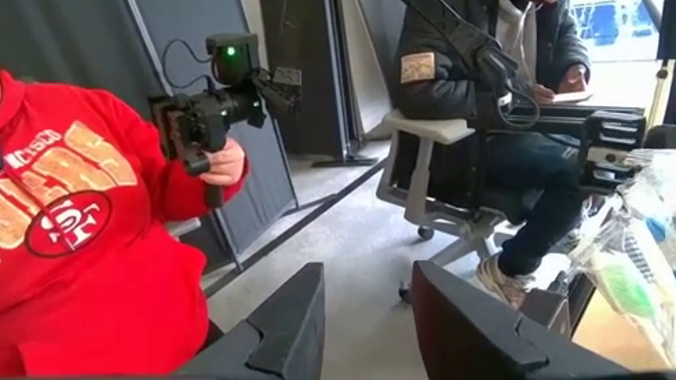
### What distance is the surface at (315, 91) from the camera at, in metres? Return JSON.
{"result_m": 2.735}

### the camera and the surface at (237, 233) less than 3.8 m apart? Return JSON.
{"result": true}

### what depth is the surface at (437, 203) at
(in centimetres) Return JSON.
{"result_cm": 125.9}

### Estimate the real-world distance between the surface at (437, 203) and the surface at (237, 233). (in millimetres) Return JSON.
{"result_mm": 1096}

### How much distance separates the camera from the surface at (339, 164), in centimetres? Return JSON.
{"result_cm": 283.9}

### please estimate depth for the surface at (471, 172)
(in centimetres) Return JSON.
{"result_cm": 103.9}

